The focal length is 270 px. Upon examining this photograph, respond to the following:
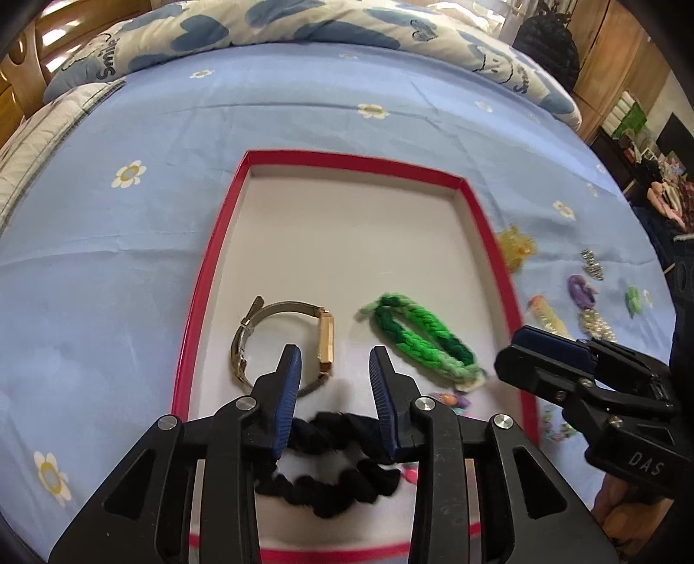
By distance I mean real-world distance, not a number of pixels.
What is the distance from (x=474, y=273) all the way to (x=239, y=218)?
199mm

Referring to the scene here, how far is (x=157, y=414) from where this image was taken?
122mm

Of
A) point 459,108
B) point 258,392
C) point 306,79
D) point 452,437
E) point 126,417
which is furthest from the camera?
point 459,108

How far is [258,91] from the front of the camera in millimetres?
311

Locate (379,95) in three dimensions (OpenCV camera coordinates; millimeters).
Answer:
(71, -303, 345)

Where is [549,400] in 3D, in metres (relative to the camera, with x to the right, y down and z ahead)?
(0.097, 0.052, 0.083)

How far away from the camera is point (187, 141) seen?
243mm

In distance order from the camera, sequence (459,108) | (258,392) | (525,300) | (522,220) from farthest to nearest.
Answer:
(459,108)
(522,220)
(525,300)
(258,392)

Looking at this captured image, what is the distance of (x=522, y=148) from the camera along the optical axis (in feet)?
1.184

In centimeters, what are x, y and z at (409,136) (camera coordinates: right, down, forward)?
(9.4, -18.7, 29.1)

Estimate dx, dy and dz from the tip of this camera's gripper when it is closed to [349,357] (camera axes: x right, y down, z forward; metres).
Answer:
(0.009, 0.009, 0.028)

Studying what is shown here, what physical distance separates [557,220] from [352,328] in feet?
1.129

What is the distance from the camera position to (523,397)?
0.451 feet

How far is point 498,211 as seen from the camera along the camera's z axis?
249 mm

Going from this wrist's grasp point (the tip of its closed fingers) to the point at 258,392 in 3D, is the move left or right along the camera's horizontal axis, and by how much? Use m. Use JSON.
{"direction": "left", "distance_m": 0.027}

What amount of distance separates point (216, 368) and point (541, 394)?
0.569 ft

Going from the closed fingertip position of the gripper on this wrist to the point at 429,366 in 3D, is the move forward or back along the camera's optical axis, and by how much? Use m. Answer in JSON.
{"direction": "forward", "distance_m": 0.022}

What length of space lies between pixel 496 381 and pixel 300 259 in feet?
0.553

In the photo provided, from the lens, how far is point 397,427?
7.2cm

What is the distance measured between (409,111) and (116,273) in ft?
1.372

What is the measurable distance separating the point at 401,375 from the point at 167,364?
0.452 feet

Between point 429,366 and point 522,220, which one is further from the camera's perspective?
point 522,220

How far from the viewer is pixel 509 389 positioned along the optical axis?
0.496 ft

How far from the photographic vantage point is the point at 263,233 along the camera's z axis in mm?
195

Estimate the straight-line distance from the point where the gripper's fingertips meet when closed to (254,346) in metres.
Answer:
0.054

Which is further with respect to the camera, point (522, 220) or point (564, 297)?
point (522, 220)

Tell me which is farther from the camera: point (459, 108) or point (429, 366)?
point (459, 108)
